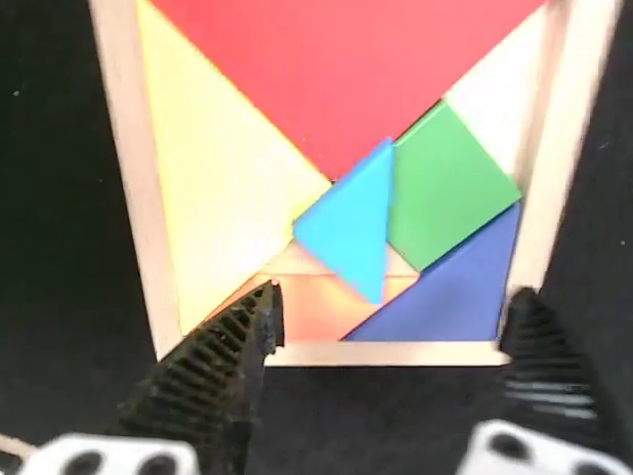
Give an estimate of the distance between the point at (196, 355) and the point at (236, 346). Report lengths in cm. Around 0.9 cm.
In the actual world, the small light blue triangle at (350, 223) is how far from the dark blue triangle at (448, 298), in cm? The distance is about 4.6 cm.
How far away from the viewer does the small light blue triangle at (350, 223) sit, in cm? I'd say 12.4 cm.
